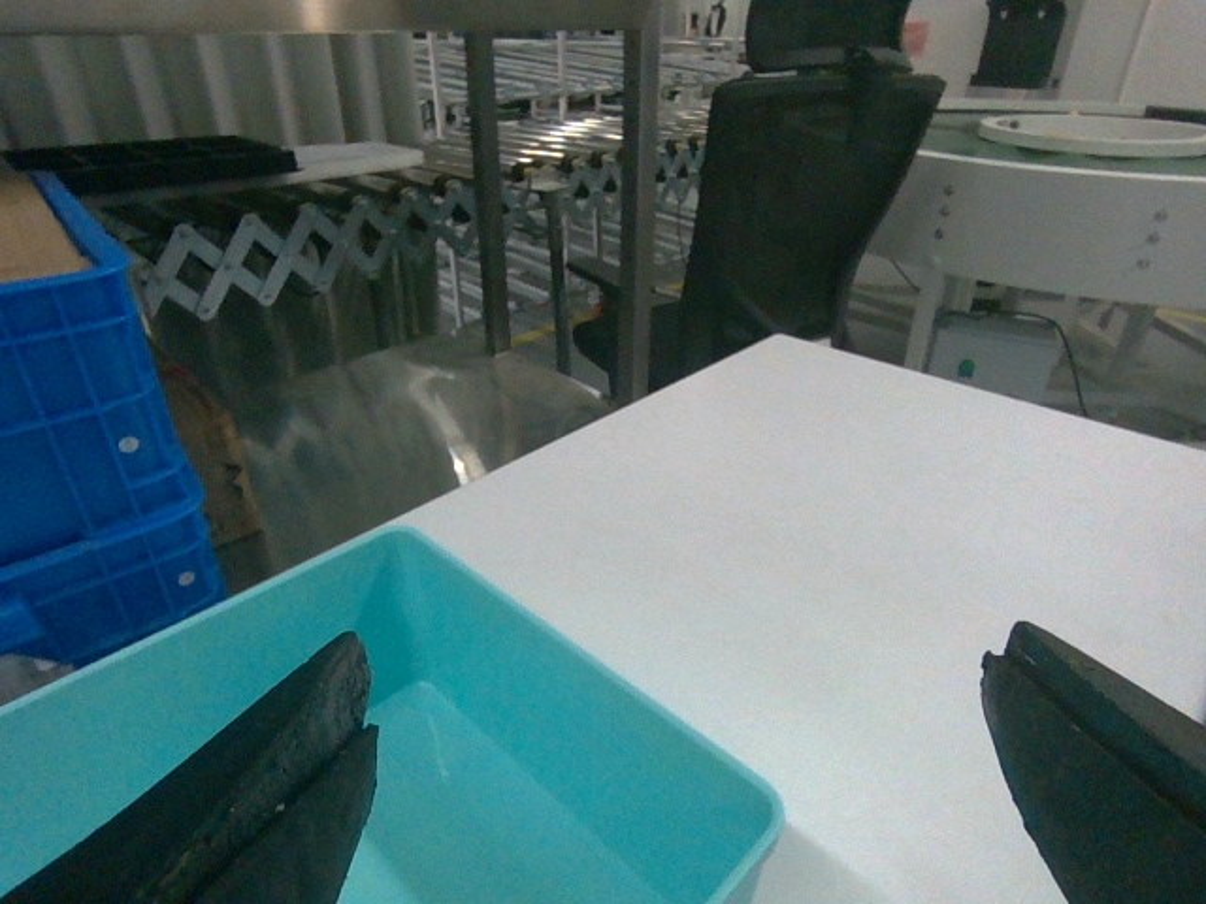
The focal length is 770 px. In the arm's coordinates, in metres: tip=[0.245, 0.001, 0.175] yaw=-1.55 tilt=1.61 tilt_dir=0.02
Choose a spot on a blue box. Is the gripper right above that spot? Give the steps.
Blue box: at (622, 718)
Spot straight below the gripper: below the picture
Offset right in the picture ≈ -0.009 m
Offset up in the picture ≈ 0.136 m
Picture right, in the arm's axes = (cos(yaw), sin(yaw)) = (cos(-1.55), sin(-1.55)) = (0.021, -1.000)
Picture up, in the arm's axes = (-sin(yaw), cos(yaw)) = (1.000, 0.021)
Move = offset right · picture right + offset up · picture up = -0.009 · (0.021, -1.000) + 0.136 · (1.000, 0.021) = (0.136, 0.012) m
New position = tip + move = (0.245, 0.001) + (0.136, 0.012) = (0.381, 0.013) m
Length of the move = √(0.136² + 0.012²) = 0.137 m
Lined up (within 0.02 m)? 0.137 ≥ 0.02, so no
